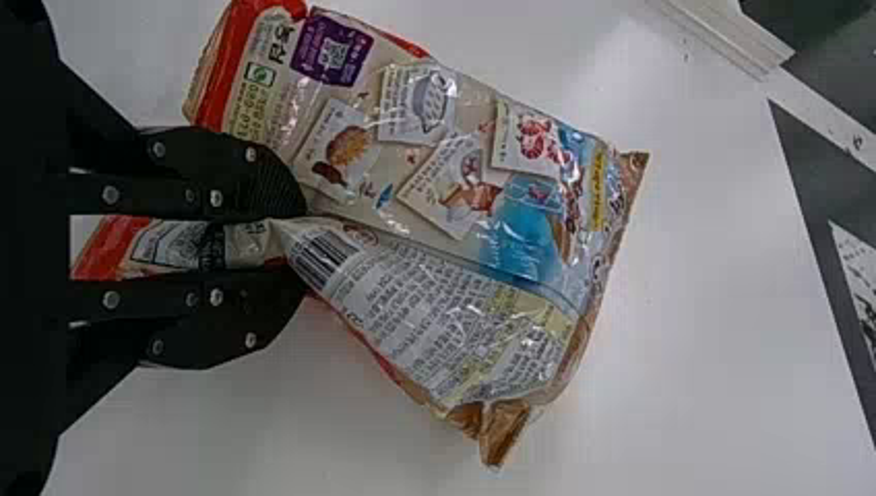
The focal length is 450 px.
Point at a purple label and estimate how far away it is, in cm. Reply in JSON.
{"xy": [333, 48], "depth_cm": 18.4}
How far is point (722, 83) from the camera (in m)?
0.505
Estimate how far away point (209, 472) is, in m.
0.157
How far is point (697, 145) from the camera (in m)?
0.417
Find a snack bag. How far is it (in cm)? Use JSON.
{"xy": [360, 104], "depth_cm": 18.2}
